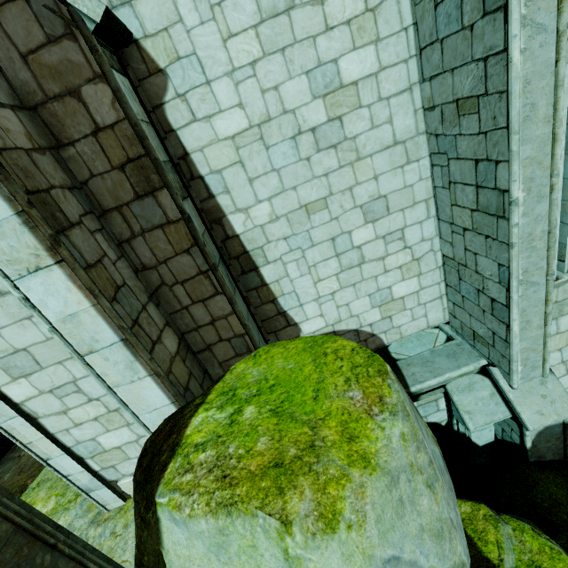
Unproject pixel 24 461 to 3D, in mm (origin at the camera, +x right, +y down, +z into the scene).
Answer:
(-6059, 4153, 6629)

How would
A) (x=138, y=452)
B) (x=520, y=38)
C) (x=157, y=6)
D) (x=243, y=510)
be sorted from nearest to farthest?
(x=243, y=510) < (x=520, y=38) < (x=157, y=6) < (x=138, y=452)

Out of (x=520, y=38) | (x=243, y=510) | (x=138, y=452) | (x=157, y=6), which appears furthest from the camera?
(x=138, y=452)

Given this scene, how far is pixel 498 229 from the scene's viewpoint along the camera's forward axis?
353cm

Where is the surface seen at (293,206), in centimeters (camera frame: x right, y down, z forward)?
(15, -123, 450)

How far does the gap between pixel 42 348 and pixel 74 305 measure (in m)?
1.10

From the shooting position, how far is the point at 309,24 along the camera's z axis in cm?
358

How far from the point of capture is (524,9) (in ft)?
8.16

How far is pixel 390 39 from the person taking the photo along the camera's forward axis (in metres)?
3.74

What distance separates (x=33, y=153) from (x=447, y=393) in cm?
682

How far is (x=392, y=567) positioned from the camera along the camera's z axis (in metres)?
1.50

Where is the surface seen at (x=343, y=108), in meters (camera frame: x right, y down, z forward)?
(0.85, -2.48, 4.02)

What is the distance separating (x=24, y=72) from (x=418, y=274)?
603 centimetres

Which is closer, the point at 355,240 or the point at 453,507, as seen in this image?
the point at 453,507

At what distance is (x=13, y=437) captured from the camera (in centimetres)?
389

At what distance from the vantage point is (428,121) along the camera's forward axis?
4.04 metres

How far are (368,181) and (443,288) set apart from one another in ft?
8.73

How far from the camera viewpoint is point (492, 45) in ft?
8.95

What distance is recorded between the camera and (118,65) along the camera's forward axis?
340cm

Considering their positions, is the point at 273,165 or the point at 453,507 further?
the point at 273,165

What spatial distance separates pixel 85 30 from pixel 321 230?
3.60 metres

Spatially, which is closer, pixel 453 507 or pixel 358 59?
pixel 453 507

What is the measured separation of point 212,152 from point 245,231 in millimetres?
1221
